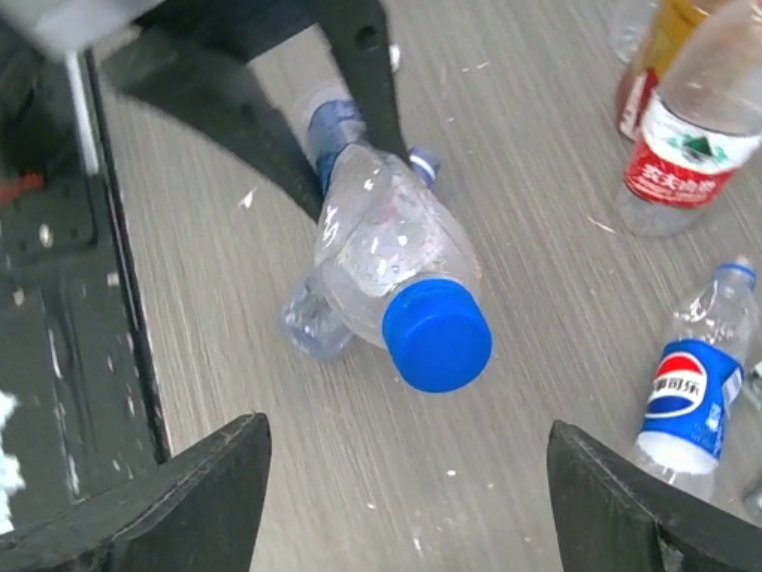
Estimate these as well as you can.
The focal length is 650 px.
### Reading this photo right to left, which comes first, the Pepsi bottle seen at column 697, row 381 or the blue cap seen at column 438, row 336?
The Pepsi bottle.

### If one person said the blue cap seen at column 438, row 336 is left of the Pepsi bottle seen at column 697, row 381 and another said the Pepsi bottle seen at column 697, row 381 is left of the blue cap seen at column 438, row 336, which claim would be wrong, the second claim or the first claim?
The second claim.

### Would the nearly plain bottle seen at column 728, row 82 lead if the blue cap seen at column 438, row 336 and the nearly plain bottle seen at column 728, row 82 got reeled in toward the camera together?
No.

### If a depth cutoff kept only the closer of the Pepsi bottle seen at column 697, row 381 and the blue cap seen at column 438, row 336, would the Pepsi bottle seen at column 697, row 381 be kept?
No.

